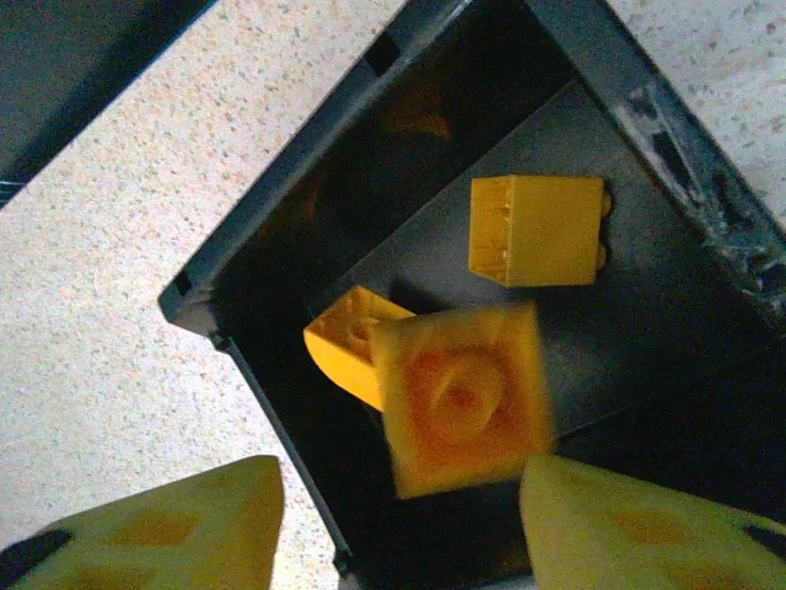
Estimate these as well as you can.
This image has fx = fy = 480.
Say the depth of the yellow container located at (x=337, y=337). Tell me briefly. Estimated at 16.7 cm.
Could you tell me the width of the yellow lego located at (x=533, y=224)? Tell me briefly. Probably around 3.8 cm.
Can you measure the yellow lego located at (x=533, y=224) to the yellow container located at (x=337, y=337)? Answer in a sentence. I'd say 7.5 cm.
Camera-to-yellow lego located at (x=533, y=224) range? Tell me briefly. 14.1 cm, roughly.
